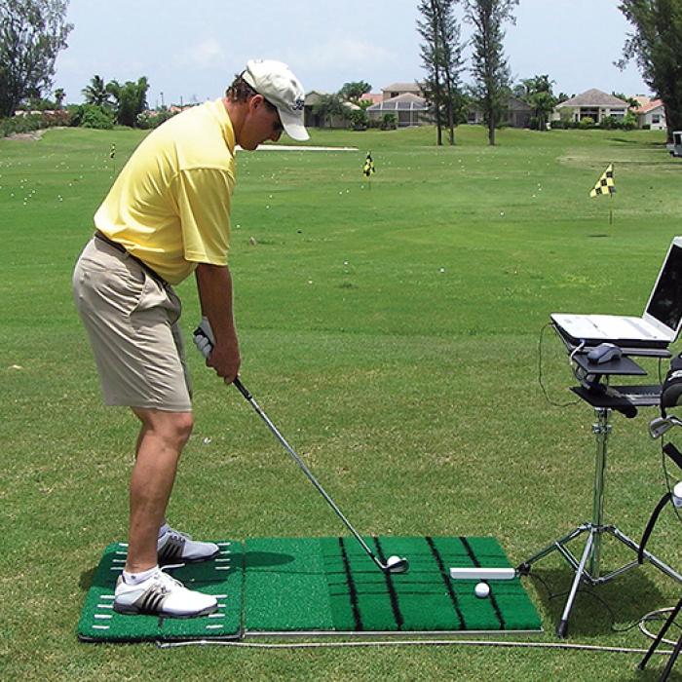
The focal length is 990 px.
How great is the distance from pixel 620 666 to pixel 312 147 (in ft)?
172

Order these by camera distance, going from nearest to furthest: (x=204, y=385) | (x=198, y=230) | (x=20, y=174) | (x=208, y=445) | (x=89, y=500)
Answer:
1. (x=198, y=230)
2. (x=89, y=500)
3. (x=208, y=445)
4. (x=204, y=385)
5. (x=20, y=174)

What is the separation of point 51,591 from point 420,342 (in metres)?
5.69

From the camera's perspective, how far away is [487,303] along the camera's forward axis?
38.0 ft

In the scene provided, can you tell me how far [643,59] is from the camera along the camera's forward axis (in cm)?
5788

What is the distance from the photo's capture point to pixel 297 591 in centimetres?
399

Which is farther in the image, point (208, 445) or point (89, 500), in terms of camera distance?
point (208, 445)

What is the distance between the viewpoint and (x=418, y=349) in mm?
8742

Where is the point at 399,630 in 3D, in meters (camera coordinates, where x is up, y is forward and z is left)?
(-1.07, 3.66, -0.22)

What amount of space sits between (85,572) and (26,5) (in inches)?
3199

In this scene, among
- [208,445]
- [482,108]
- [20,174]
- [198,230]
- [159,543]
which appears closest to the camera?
[198,230]

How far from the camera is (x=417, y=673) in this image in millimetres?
3361

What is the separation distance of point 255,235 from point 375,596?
1588 centimetres

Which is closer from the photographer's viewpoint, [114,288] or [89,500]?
[114,288]

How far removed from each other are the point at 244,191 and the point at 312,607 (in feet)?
83.9

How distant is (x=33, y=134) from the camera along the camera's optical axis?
2435 inches

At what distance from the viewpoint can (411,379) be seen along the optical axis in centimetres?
748

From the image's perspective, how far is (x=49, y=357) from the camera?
8.35 metres

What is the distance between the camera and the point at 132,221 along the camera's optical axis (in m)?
3.72

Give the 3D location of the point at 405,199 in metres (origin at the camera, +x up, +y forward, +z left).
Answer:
(3.84, 26.72, -1.75)

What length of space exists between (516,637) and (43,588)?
6.19 ft

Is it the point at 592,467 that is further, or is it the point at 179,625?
the point at 592,467

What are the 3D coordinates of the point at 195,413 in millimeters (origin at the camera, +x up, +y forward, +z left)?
(-480, 6531, 964)
